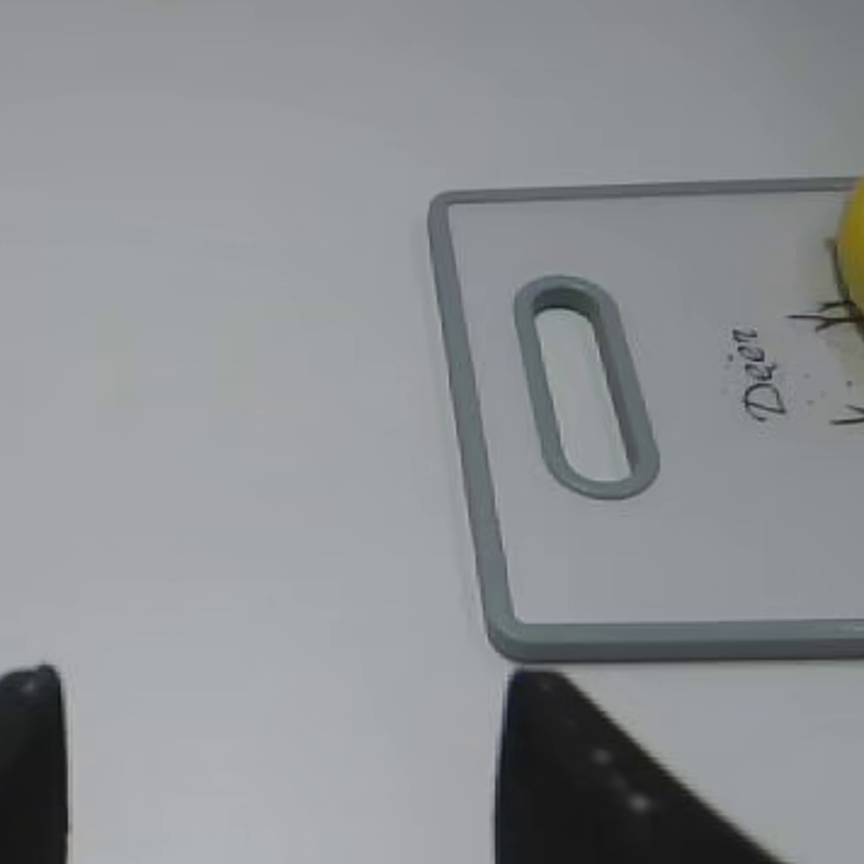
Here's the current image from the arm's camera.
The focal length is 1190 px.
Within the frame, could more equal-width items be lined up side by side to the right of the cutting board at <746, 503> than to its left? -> No.
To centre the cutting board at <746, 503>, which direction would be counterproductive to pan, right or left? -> Left.
